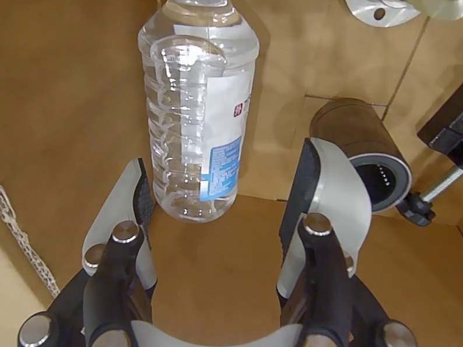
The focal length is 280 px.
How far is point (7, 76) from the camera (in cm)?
9.0
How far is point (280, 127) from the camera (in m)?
0.232
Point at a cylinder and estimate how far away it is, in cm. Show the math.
Pixel: (349, 123)
Opposite edges: (327, 104), (403, 197)
Apparent size = sqrt((403 - 327)^2 + (197 - 104)^2) = 120 px
True size ≈ 7.9 cm
Distance = focal length * true size / apparent size = 280 * 7.9 / 120 = 18.4 cm
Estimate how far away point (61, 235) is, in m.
0.131
